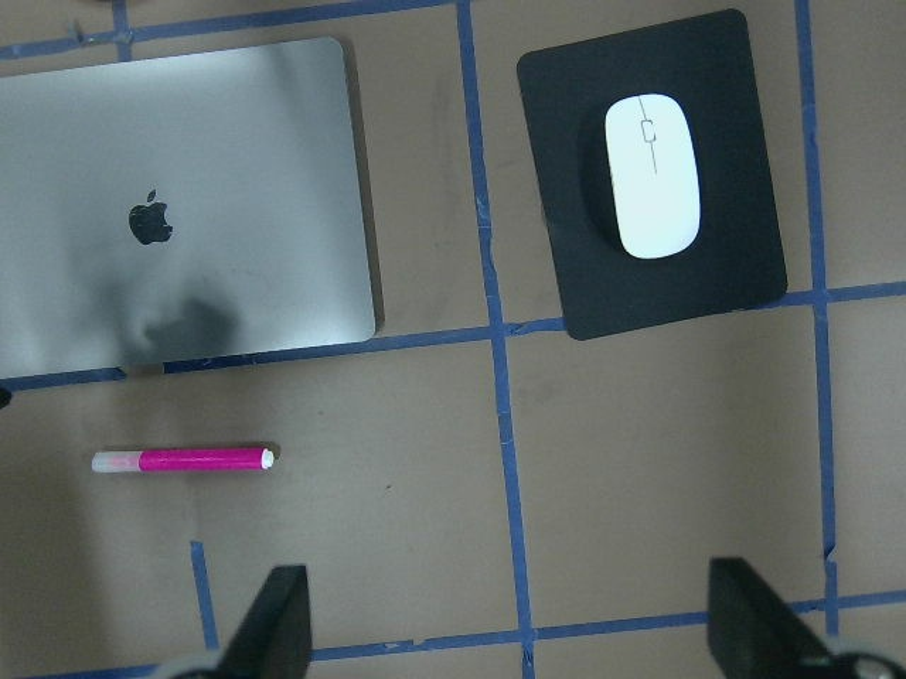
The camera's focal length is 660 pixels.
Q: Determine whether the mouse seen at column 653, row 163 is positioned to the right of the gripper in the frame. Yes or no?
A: yes
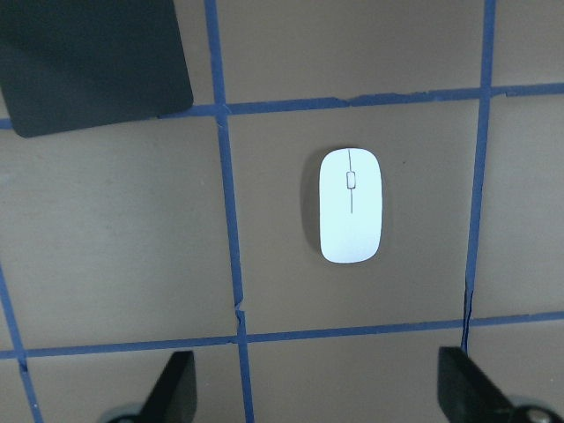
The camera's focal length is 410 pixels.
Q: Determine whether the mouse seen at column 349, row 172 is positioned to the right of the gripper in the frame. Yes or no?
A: yes
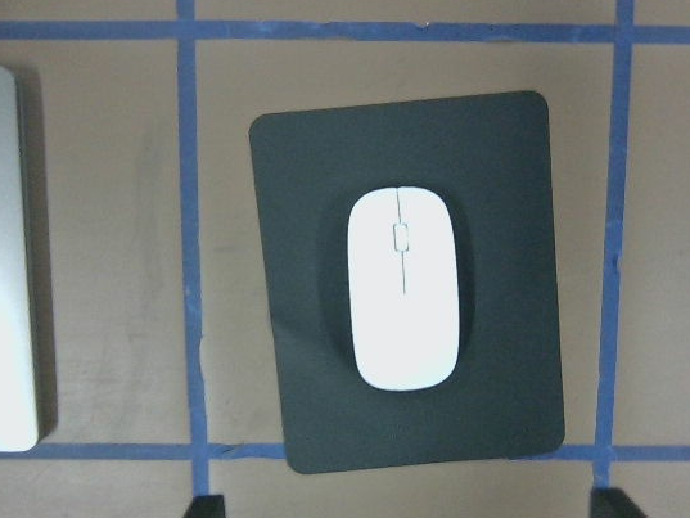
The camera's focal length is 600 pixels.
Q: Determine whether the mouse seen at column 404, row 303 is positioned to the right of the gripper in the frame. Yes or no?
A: yes
